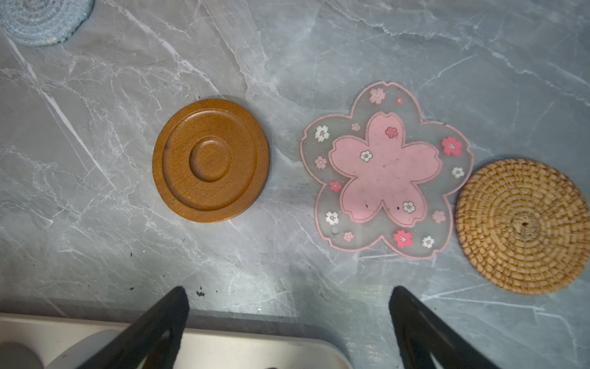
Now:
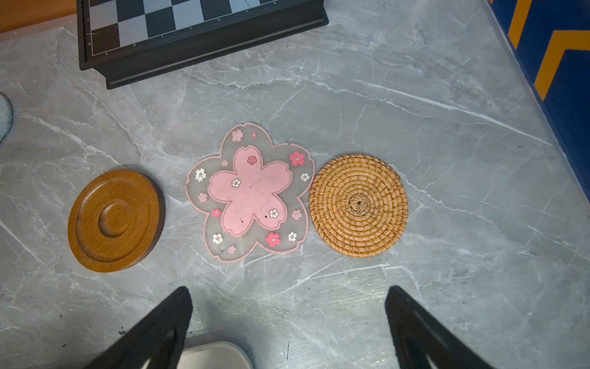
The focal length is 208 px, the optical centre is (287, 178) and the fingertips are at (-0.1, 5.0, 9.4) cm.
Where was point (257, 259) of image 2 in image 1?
[376, 256]
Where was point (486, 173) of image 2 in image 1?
out of view
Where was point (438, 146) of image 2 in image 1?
out of view
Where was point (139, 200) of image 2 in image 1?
[243, 145]
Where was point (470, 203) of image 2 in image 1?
out of view
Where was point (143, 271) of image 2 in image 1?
[233, 230]
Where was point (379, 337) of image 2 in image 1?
out of view
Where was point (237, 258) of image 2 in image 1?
[352, 247]
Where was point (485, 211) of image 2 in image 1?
out of view
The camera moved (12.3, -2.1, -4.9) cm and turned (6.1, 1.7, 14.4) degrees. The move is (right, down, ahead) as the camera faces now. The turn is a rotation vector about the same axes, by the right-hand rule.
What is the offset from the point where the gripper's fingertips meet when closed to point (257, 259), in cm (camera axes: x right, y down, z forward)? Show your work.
In image 1: (376, 256)
Lens distortion: small
Corrected for the turn = (376, 256) rotated by (-6.1, -1.7, -14.4) degrees = (392, 256)
Shift in x = 392 - 257 = 135 px
Pixels from centre = 392 - 287 = 105 px
Depth = (focal length * move right - pixels from centre * move ahead) / shift = (208 * 12.3 - 105 * (-4.9)) / 135 = (2558.4 - (-514.5)) / 135 = 3072.9 / 135 = 22.8 cm
Right of the camera ≈ -3.3 cm
Down from the camera ≈ 8.3 cm
Offset = (right, down, depth) - fingertips = (-3.3, 8.3, 22.8) - (-0.1, 5.0, 9.4) = (-3.2, 3.3, 13.4) cm
Would the fingertips close on that exact spot? no
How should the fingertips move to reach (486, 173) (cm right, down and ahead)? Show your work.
In image 1: out of view, so can't triangulate
Depth ≈ 23.3 cm
Right of the camera = (x - centre x) * depth / focal length = (486 - 287) * 23.3 / 208 = 22.3 cm
Down from the camera = (y - centre y) * depth / focal length = (173 - 178) * 23.3 / 208 = -0.6 cm
Offset = (right, down, depth) - fingertips = (22.3, -0.6, 23.3) - (-0.1, 5.0, 9.4) = (22.4, -5.6, 13.9) cm
Would the fingertips close on that exact spot? no
